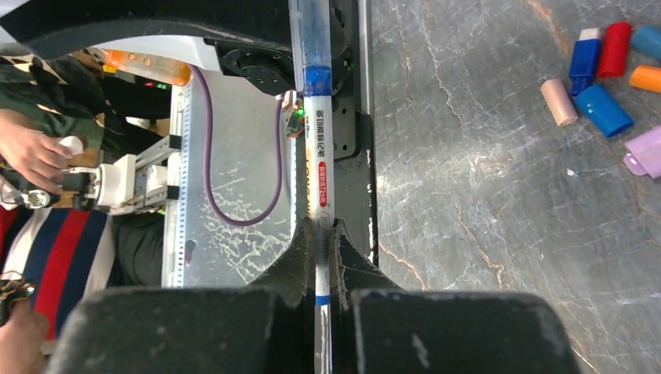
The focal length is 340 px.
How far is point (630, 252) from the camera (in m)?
0.194
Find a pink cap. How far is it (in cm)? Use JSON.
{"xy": [643, 156], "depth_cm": 18.0}
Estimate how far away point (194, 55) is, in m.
0.281
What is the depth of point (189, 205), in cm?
65.4
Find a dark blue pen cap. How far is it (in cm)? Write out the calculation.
Pixel: (598, 104)
Edge pixels: (584, 90), (622, 132)
Span in pixels = √((622 − 584)² + (132 − 90)²) = 57 px
Real span ≈ 3.2 cm
Depth = focal length × real span / span in pixels = 340 × 3.2 / 57 = 19.1 cm
